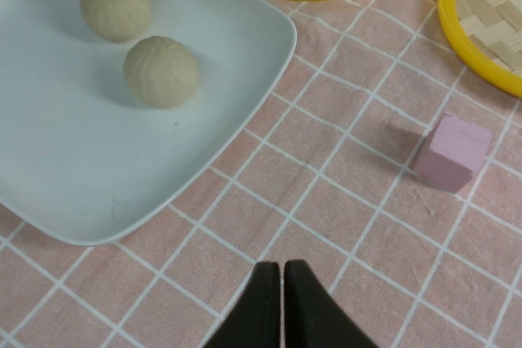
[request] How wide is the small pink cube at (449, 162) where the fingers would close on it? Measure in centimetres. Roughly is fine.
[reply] I'd put it at 4 centimetres.
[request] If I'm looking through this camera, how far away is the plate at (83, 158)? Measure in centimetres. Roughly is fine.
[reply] The plate at (83, 158) sits about 32 centimetres away.
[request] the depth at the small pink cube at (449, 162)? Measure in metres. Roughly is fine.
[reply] Maybe 0.29 metres.
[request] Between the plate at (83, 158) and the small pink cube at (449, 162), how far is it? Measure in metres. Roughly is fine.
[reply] approx 0.25 metres
